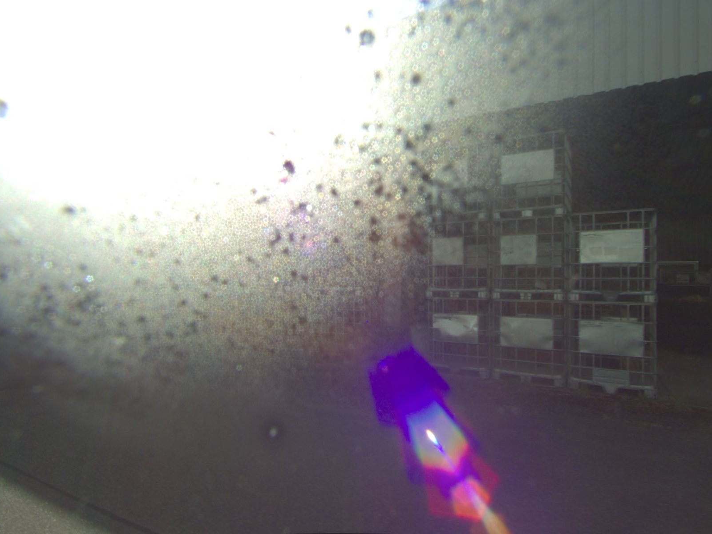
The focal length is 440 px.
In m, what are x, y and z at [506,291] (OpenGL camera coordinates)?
(2.42, -0.38, -7.15)

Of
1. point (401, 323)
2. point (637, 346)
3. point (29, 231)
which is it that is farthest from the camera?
point (29, 231)

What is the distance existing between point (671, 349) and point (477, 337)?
21.8ft

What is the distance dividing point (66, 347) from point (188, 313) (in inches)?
110

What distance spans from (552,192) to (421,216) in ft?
38.5

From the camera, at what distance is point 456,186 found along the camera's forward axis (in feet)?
22.4

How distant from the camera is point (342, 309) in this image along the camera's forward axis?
9.48 m

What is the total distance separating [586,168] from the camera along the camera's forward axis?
13296mm

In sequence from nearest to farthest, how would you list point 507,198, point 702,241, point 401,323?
point 507,198 < point 401,323 < point 702,241

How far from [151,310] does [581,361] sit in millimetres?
9486

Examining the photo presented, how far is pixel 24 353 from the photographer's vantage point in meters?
8.66

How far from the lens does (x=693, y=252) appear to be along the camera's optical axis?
17058 mm

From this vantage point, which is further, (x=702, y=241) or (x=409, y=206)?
(x=702, y=241)

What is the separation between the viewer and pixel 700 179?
13.7 meters

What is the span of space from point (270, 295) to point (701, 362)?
8.29 meters

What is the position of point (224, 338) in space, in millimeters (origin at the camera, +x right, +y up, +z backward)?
(-2834, -1484, -9305)

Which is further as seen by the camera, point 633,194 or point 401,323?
point 633,194

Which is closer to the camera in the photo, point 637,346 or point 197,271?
point 637,346

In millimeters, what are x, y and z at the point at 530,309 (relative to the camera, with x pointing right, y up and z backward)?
(2987, -712, -7633)

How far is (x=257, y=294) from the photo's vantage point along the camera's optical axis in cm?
885

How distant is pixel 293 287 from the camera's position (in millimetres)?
9441

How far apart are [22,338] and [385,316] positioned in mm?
9641

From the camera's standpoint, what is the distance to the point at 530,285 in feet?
25.5
